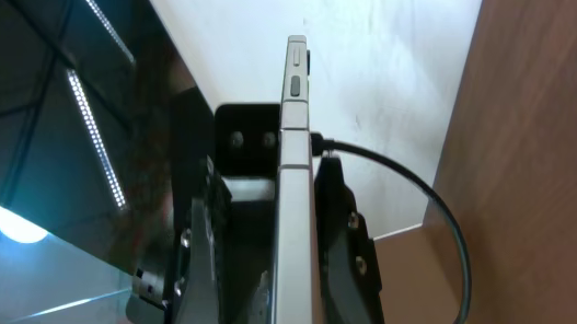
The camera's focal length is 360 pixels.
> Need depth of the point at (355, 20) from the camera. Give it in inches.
17.0 inches
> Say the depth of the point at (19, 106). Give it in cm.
89.4 centimetres
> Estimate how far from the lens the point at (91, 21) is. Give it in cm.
79.9 centimetres
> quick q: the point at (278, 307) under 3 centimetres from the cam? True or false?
False
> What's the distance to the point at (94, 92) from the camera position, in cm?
92.4 centimetres
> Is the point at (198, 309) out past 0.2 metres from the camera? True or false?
False
